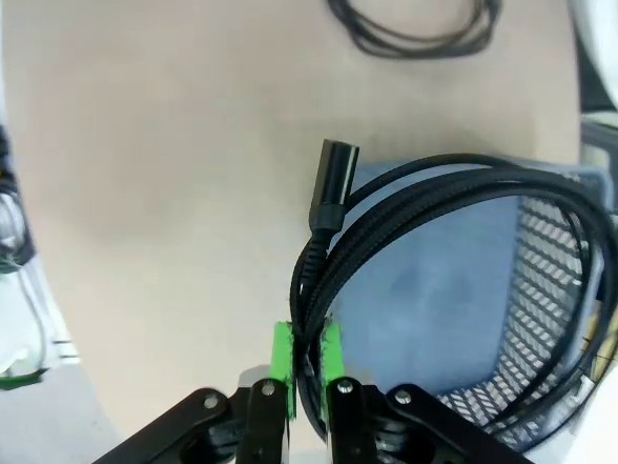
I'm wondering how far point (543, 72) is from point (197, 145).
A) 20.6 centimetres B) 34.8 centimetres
B
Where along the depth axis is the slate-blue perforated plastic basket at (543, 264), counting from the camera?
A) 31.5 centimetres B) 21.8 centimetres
A
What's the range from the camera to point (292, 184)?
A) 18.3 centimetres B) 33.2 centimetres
B
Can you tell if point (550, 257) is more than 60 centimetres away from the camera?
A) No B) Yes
A
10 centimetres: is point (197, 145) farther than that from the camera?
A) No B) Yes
B
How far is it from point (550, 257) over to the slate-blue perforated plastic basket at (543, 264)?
1.3 centimetres.
